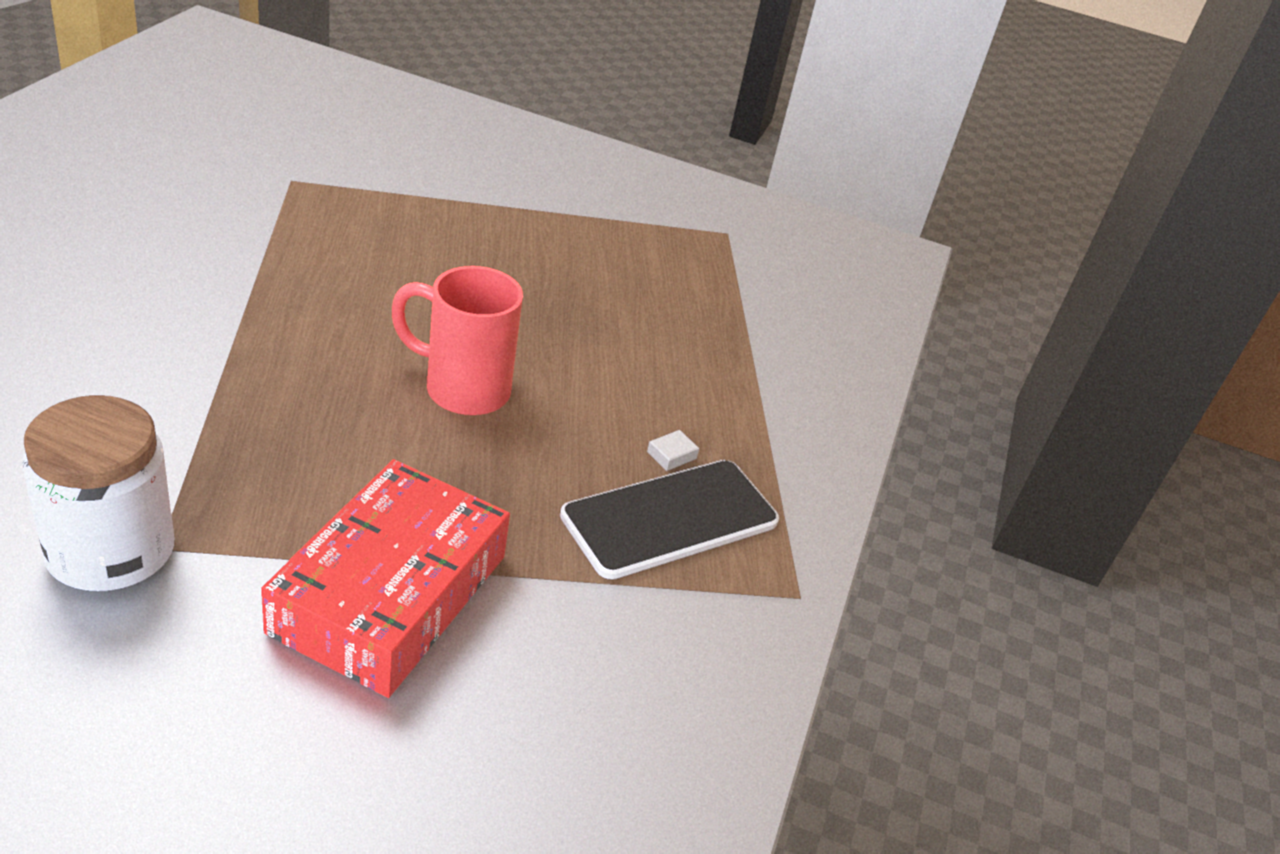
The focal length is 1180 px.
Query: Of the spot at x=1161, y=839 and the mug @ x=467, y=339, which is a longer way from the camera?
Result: the spot at x=1161, y=839
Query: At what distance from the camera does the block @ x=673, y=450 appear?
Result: 915 mm
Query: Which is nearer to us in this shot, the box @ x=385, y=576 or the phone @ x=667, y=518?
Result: the box
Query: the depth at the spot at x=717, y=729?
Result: 739 mm
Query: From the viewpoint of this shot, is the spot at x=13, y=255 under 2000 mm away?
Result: yes
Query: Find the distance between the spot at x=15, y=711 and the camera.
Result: 668 mm
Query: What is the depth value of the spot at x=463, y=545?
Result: 760 mm
